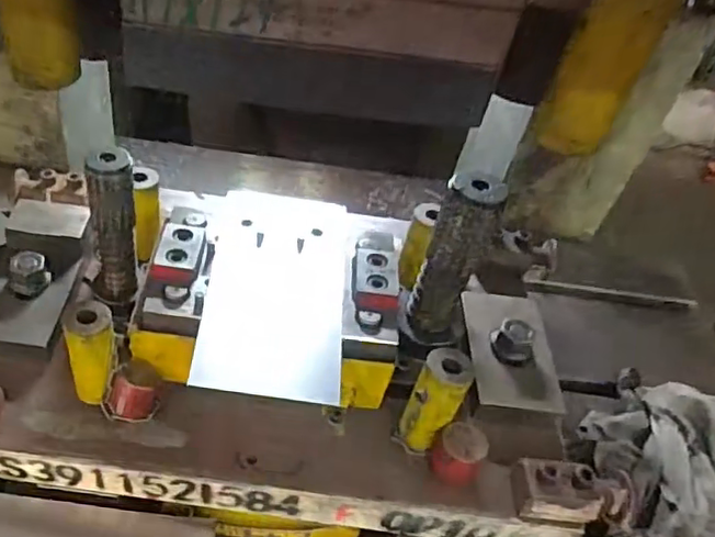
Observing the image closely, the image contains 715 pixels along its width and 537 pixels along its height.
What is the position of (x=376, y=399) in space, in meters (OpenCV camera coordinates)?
(0.016, 0.121, 0.594)

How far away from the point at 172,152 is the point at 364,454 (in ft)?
3.641

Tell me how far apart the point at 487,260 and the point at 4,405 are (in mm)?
539

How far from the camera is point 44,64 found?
352 mm

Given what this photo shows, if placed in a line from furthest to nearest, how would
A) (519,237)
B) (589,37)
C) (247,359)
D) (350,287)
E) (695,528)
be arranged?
(519,237) > (695,528) > (350,287) > (247,359) > (589,37)

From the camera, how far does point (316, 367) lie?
1.736 feet

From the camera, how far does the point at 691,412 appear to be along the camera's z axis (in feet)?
2.605

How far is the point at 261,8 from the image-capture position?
0.382 meters

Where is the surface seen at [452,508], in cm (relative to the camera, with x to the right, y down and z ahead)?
(7.9, 20.6, 55.1)

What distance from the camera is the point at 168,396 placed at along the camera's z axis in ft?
1.797

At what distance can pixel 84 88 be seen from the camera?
3.718 ft

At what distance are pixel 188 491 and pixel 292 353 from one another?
15.5cm

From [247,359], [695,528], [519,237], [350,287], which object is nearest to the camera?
[247,359]

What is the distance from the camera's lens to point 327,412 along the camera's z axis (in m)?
0.593

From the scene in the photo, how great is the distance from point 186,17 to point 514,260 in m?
0.491

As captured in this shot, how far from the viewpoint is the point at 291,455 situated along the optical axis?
556mm

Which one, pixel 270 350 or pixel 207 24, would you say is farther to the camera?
pixel 270 350

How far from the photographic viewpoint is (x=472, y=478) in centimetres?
56.5

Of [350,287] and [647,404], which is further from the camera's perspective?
[647,404]

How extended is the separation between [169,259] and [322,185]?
927 millimetres

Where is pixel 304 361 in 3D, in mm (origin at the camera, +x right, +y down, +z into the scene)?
(-45, 78, 532)

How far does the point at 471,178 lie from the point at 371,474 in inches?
10.22

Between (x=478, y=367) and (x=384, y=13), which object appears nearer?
(x=384, y=13)
